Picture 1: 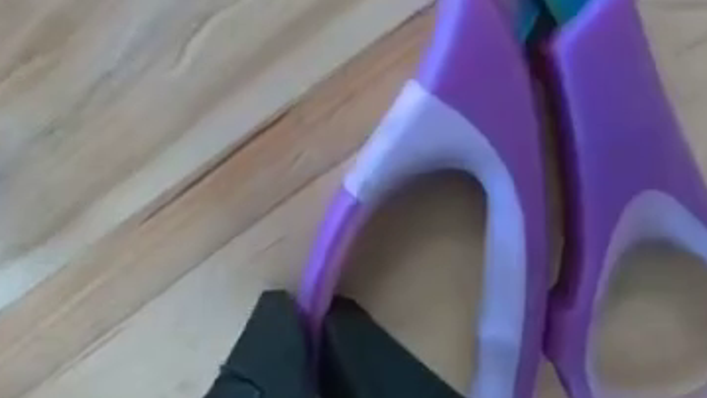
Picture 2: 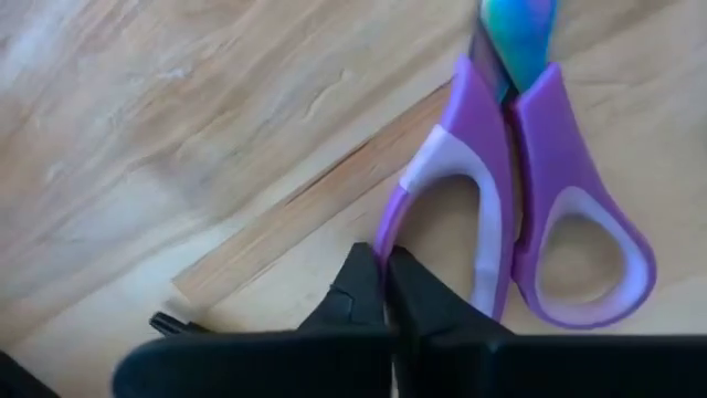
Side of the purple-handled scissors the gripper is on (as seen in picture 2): left
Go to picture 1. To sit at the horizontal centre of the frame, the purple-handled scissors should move left.
